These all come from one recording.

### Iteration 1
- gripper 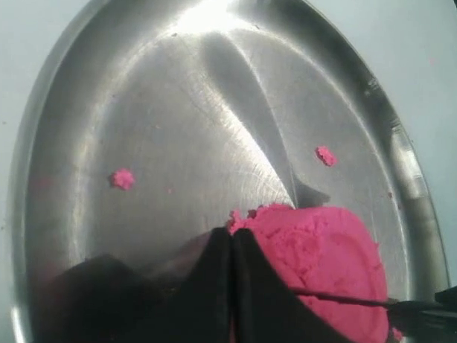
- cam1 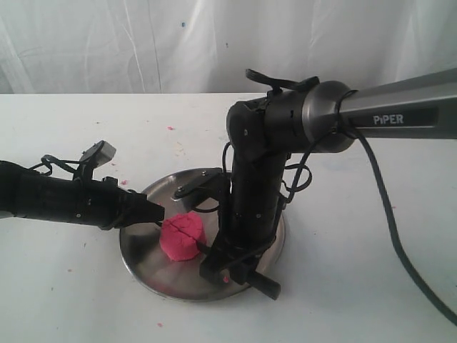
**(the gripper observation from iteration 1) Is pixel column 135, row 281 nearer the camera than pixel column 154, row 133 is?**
Yes.


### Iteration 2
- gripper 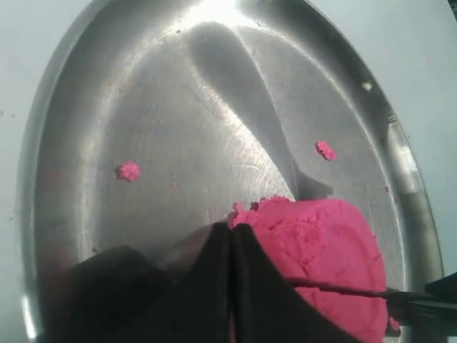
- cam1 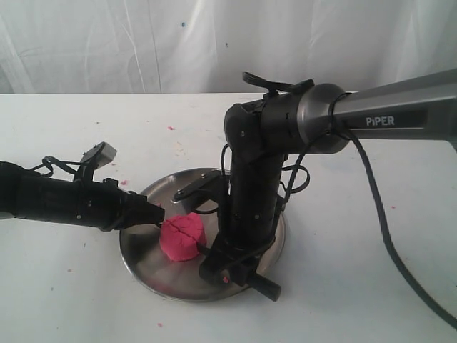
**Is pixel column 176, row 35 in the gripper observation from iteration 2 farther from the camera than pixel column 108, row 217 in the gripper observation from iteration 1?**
Yes.

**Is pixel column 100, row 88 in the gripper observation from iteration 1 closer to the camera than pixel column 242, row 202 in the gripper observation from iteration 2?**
Yes.

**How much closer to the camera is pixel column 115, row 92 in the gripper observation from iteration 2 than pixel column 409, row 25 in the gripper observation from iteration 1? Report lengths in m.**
0.271 m.

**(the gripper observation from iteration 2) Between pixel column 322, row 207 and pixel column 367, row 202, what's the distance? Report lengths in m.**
~0.095 m.

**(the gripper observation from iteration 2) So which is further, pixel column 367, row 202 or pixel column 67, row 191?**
Pixel column 367, row 202.

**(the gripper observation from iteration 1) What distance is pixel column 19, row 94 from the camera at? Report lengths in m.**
~0.114 m.

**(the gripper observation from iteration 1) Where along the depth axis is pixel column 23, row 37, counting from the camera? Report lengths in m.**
~0.121 m.

